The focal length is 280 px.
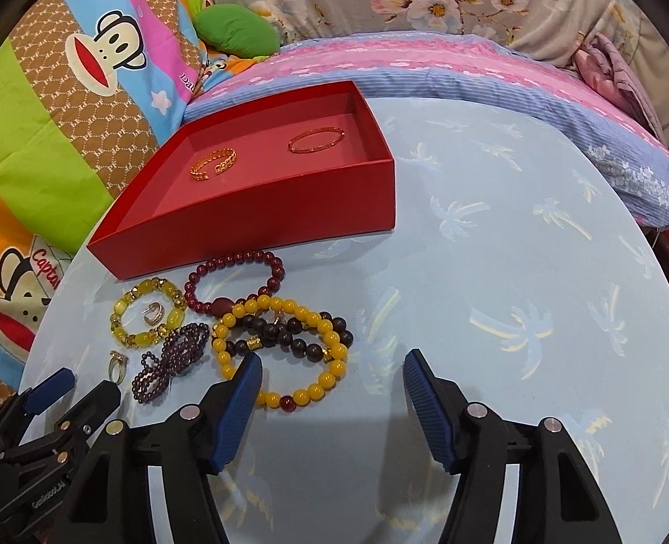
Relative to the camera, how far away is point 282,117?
1.044 ft

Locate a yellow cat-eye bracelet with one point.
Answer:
(149,312)

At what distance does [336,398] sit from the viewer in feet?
0.384

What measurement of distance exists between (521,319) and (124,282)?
29.6cm

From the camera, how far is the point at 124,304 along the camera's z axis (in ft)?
0.570

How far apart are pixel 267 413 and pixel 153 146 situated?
499 millimetres

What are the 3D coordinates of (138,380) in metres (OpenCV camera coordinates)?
(-0.109, 0.058, 0.117)

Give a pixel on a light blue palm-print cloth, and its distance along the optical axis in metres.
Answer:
(511, 278), 0.138 metres

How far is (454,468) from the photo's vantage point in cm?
5.7

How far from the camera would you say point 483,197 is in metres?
0.183

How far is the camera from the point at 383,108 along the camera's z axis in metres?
0.325

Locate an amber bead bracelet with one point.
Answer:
(338, 351)

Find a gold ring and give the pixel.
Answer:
(118, 367)

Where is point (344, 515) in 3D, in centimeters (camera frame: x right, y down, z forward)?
(0.4, 10.1, 8.2)

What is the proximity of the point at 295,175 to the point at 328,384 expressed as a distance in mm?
104

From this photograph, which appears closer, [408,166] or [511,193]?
[511,193]

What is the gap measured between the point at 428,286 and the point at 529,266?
0.070 metres

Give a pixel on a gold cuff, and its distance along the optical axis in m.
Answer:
(214,163), 0.295 m

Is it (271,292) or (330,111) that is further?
(330,111)

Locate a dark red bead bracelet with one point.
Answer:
(237, 278)

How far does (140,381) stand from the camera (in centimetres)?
12.3

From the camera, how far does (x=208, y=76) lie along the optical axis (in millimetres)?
542

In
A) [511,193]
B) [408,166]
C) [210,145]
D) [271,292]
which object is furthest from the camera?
[210,145]
